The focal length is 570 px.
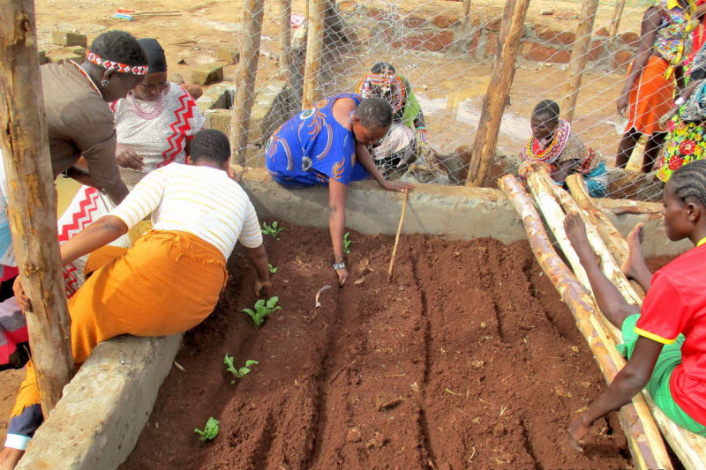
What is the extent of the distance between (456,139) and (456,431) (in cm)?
491

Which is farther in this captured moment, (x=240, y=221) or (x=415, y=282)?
(x=415, y=282)

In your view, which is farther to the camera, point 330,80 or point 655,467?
point 330,80

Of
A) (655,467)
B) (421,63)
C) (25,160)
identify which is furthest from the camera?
(421,63)

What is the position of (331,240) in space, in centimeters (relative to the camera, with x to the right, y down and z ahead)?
(-16, 4, 430)

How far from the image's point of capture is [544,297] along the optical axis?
3.89 m

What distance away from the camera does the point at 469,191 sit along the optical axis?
4324 mm

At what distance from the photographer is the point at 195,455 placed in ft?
8.43

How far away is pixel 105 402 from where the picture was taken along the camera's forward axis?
92.0 inches

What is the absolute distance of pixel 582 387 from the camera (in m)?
3.06

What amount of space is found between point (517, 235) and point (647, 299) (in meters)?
2.33

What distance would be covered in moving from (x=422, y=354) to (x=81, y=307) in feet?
5.86

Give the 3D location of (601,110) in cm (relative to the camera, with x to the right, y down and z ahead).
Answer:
(356, -178, 817)

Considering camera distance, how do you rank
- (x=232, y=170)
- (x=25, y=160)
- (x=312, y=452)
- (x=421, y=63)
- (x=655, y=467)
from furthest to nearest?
(x=421, y=63)
(x=232, y=170)
(x=312, y=452)
(x=655, y=467)
(x=25, y=160)

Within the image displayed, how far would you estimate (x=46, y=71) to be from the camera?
2.64 m

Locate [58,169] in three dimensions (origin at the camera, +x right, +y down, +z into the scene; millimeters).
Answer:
(-1419, -315, 2752)

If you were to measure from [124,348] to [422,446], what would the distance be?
4.77 feet

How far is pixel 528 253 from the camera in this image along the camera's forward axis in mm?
4191

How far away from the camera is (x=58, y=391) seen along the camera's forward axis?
2463 millimetres

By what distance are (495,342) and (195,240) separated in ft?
6.01

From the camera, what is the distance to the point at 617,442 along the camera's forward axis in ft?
8.98

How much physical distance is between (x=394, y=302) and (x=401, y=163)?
6.04ft

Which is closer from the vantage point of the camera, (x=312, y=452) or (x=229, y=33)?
(x=312, y=452)
